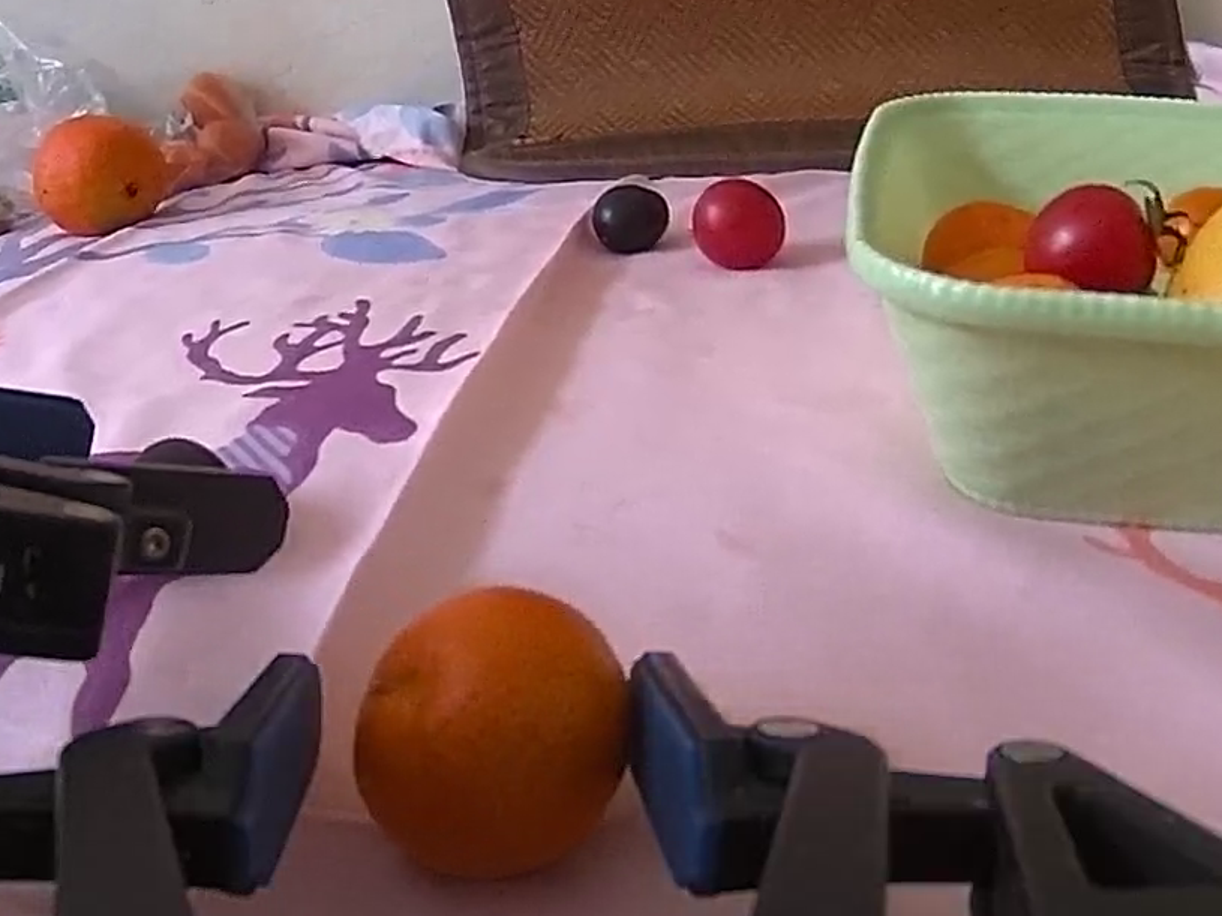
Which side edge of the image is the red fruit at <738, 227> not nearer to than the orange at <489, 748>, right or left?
left
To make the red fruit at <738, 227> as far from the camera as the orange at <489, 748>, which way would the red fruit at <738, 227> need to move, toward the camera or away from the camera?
toward the camera
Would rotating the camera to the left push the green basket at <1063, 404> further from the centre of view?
yes
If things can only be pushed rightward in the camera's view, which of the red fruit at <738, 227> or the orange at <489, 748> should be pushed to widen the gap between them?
the red fruit
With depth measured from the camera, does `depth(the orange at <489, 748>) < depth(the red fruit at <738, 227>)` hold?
yes
